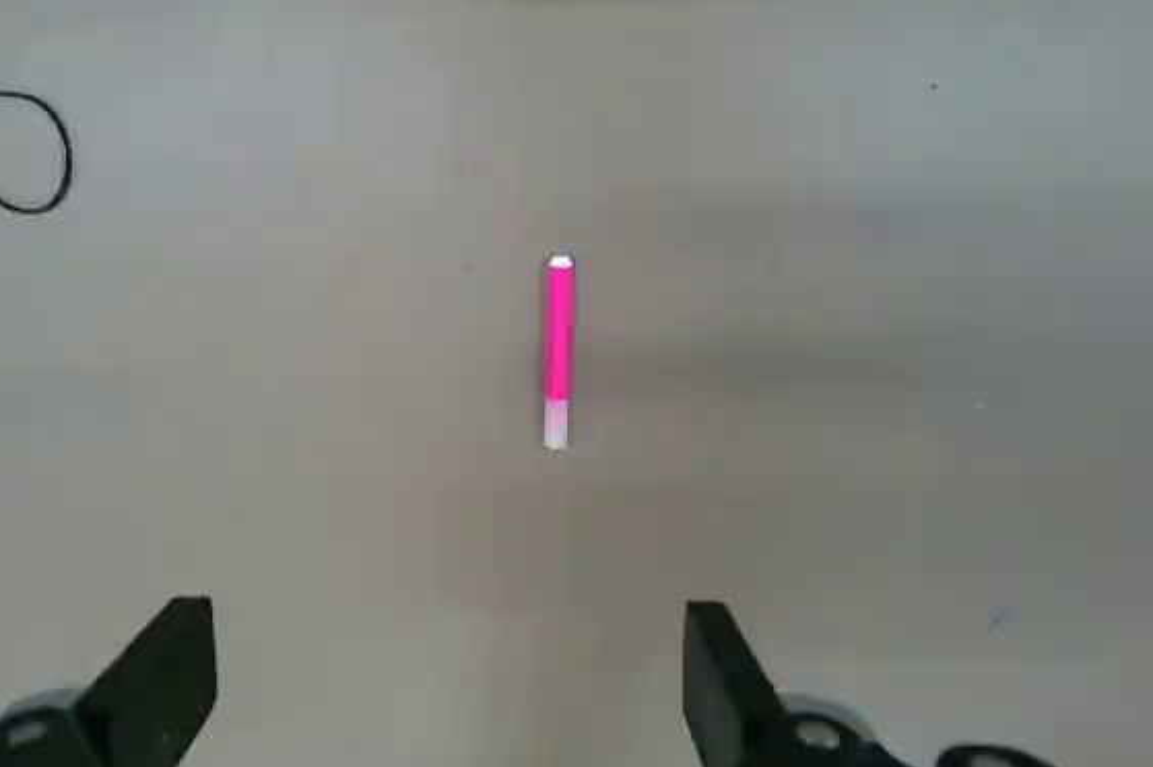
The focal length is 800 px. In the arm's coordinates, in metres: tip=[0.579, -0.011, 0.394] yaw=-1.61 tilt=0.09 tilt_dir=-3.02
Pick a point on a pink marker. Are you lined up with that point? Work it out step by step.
Pink marker: at (559, 332)
Spot straight below the gripper: (486, 305)
Error right in the image ≈ 0.050 m
Error up in the image ≈ -0.018 m
Image right, in the arm's axes = (cos(yaw), sin(yaw)) = (cos(-1.61), sin(-1.61)) = (-0.039, -0.999)
Image up, in the arm's axes = (-sin(yaw), cos(yaw)) = (0.999, -0.039)
Move = error right * image right + error up * image up = 0.050 * (-0.039, -0.999) + (-0.018) * (0.999, -0.039) = (-0.020, -0.049) m
Target = tip + move = (0.579, -0.011) + (-0.020, -0.049) = (0.559, -0.060) m
Distance to move = sqrt((-0.020)^2 + (-0.049)^2) = 0.053 m
Lined up (within 0.02 m)? 0.053 >= 0.02, so no
